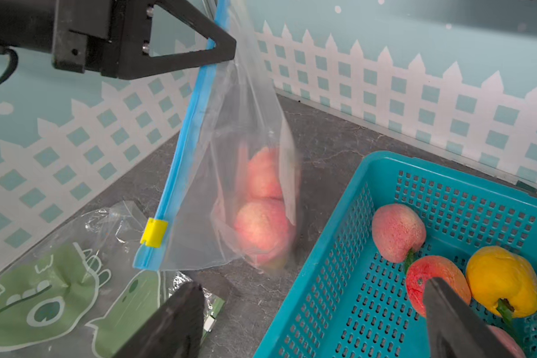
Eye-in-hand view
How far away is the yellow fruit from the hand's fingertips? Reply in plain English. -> roughly 339 millimetres
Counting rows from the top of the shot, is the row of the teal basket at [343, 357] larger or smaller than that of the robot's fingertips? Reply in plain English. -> The row number is larger for the teal basket at [343, 357].
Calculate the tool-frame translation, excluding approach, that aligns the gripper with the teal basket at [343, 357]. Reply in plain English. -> Move 36 millimetres to the right and 295 millimetres down.
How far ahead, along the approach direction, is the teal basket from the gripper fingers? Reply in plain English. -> 149 millimetres.
